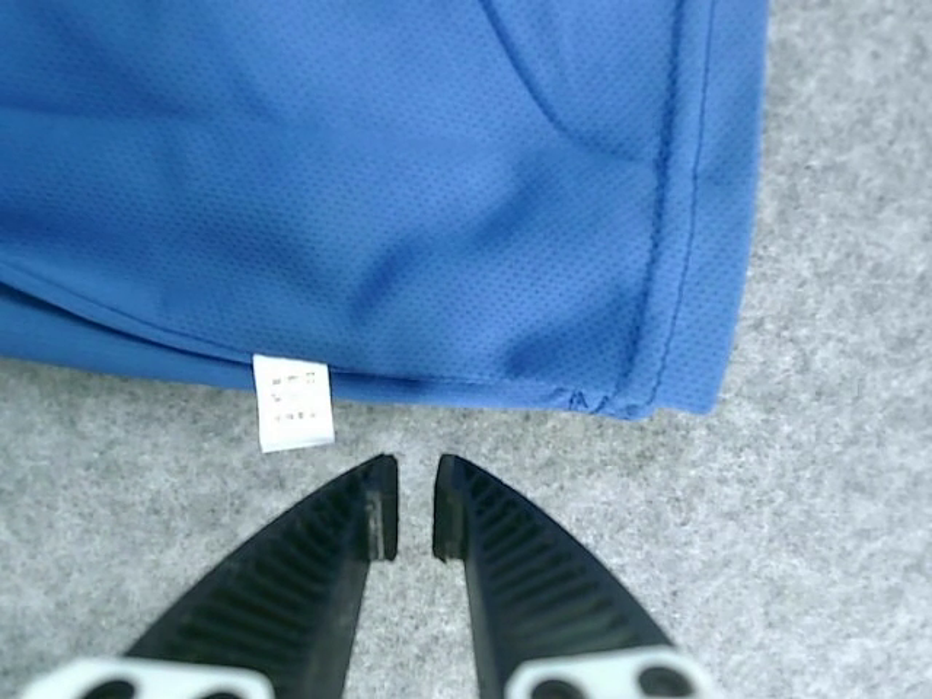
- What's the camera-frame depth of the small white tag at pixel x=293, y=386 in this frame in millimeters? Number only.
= 132
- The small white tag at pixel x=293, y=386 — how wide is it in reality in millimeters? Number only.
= 14
